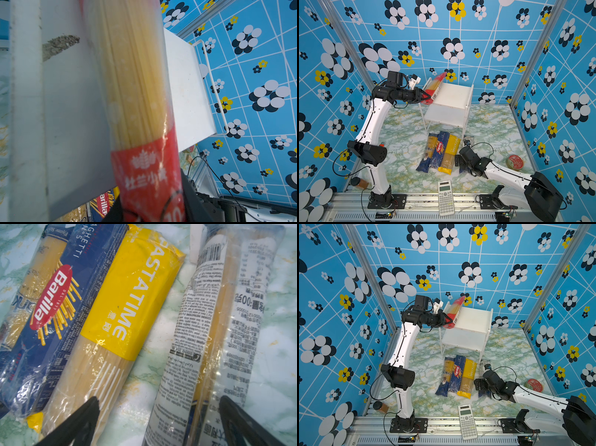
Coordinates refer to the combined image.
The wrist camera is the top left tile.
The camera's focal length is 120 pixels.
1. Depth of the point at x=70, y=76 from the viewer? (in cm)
Estimated at 9.7 cm.
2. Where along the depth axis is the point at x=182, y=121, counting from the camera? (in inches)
Its depth is about 7.4 in.
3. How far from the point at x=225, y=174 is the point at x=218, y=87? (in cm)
Close to 54.0 cm.
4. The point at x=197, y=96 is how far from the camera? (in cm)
About 23.8 cm.
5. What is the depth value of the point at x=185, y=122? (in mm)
The camera is 192 mm from the point at x=185, y=122.
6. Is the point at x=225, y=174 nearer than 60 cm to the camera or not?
No.
